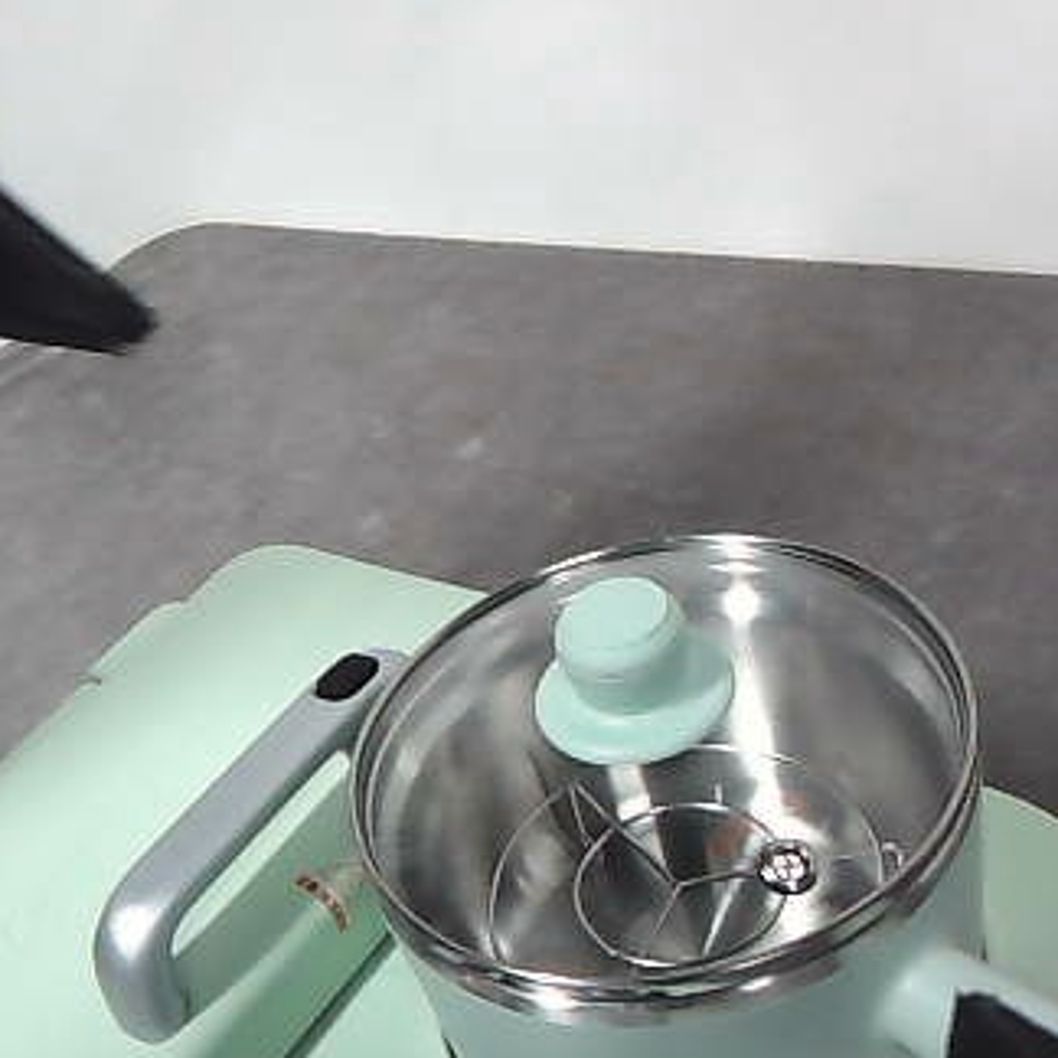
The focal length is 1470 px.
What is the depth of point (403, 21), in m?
0.878
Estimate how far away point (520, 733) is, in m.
0.403
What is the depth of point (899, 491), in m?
0.642
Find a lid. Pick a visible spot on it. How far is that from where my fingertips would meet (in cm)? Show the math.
Where the fingertips would meet: at (426, 1048), depth ~ 12.3 cm
Lid: at (726, 821), depth ~ 37.7 cm
Ahead = object depth - fingertip depth = 37.7 - 12.3 = 25.4 cm
Right of the fingertips ~ 7.9 cm
Down from the fingertips ~ 0.3 cm
Distance = sqrt(ahead**2 + right**2 + down**2) = sqrt(25.4**2 + 7.9**2 + 0.3**2) = 26.6 cm
